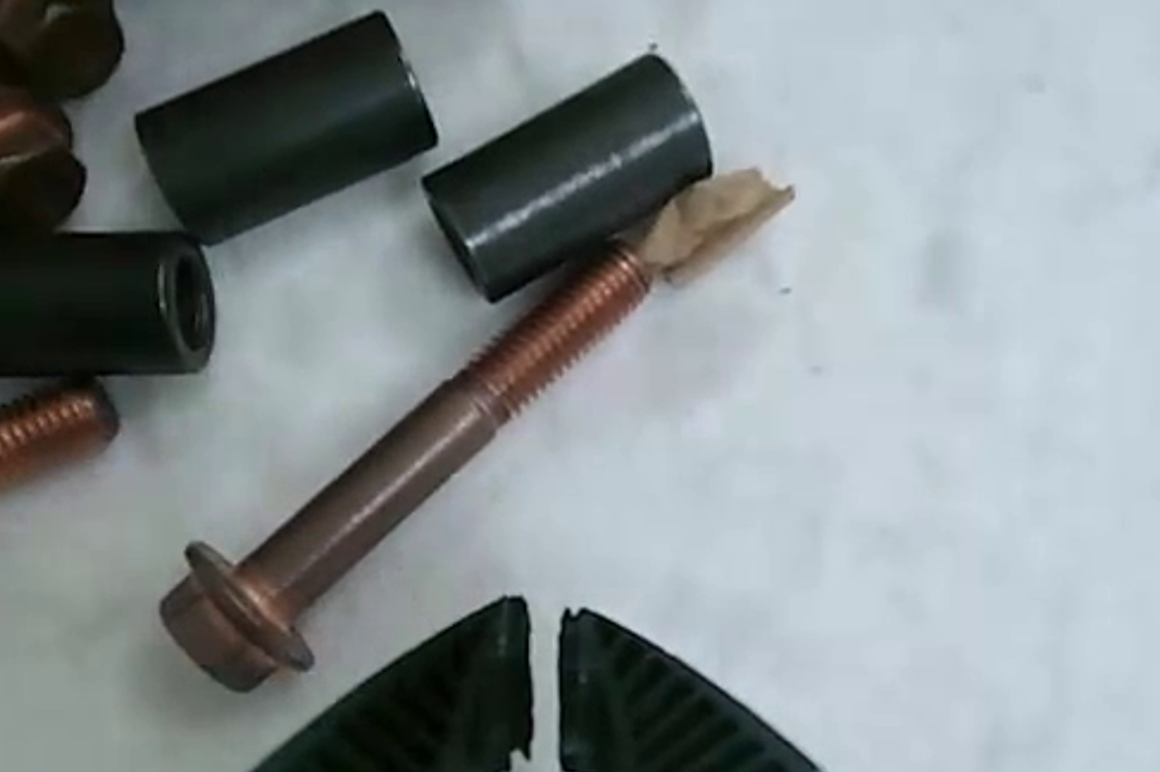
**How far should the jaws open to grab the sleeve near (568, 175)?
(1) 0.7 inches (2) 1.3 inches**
(1) 0.7 inches

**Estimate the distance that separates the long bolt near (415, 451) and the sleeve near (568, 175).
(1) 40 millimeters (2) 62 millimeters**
(1) 40 millimeters

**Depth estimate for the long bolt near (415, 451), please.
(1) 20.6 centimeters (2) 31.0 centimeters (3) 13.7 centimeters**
(3) 13.7 centimeters

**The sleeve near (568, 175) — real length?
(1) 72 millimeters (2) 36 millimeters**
(2) 36 millimeters

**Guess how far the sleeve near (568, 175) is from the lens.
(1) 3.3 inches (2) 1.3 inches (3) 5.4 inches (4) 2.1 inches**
(3) 5.4 inches

